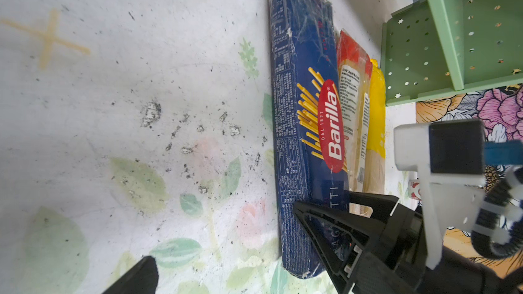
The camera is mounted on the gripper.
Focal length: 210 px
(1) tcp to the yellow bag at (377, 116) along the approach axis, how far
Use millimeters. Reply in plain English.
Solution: Looking down the gripper's axis, the fingertips are behind the yellow bag at (377, 116) by 264 mm.
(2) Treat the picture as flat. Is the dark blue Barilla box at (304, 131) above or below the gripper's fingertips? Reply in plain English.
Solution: The dark blue Barilla box at (304, 131) appears above the gripper's fingertips in the picture.
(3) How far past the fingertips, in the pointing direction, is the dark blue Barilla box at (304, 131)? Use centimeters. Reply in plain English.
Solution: In the gripper's forward direction, the gap from the tips to the dark blue Barilla box at (304, 131) measures 12.6 cm.
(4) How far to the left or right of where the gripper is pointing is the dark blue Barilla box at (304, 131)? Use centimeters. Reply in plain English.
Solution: The side offset from the fingertips to the dark blue Barilla box at (304, 131) works out to 4.6 cm to the right.
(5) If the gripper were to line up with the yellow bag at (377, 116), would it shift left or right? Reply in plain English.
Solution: With respect to the fingers, the yellow bag at (377, 116) is located on the right.
